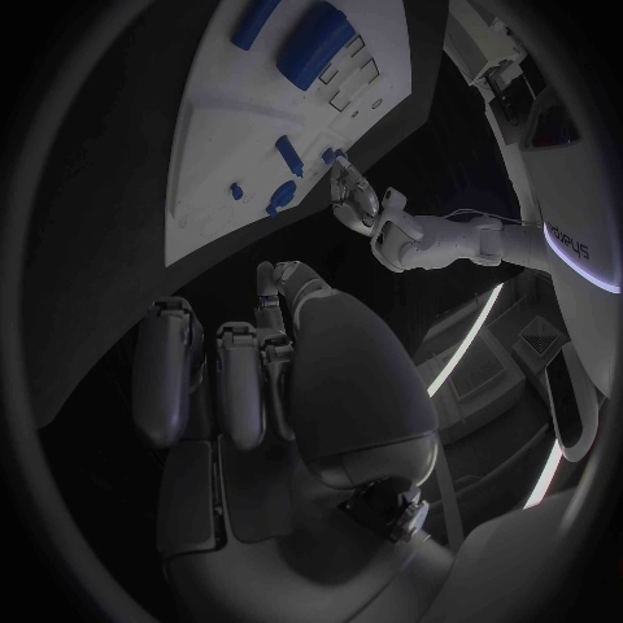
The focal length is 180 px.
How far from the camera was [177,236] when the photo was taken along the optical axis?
0.195m

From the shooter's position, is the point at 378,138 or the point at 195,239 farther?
the point at 378,138

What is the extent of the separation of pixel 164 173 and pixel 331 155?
0.917 feet

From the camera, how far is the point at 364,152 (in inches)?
16.97

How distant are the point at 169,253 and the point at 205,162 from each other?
14.5 centimetres

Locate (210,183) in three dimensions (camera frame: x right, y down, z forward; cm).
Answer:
(-10.2, -10.9, 15.2)

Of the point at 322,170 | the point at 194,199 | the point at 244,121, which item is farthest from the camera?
the point at 322,170

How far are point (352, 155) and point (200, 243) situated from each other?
421 millimetres

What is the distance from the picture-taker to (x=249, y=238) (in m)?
0.448

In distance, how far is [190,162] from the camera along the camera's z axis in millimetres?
110

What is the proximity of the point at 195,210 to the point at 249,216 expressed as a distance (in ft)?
0.549

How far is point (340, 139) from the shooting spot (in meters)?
0.274

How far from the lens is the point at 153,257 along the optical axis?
192 millimetres

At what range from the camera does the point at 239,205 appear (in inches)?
10.31

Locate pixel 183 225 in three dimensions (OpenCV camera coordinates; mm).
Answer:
(-162, -91, 188)

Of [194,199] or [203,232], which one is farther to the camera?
[203,232]

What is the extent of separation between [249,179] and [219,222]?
92 mm

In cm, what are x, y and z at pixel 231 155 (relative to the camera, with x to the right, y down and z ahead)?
(-7.5, -12.5, 14.0)

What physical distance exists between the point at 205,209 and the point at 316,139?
19.2cm

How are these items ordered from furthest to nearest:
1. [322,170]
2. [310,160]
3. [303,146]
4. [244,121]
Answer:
[322,170]
[310,160]
[303,146]
[244,121]

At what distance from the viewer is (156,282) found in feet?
0.788

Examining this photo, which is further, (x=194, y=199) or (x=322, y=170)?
(x=322, y=170)

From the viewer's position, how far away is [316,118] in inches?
7.29
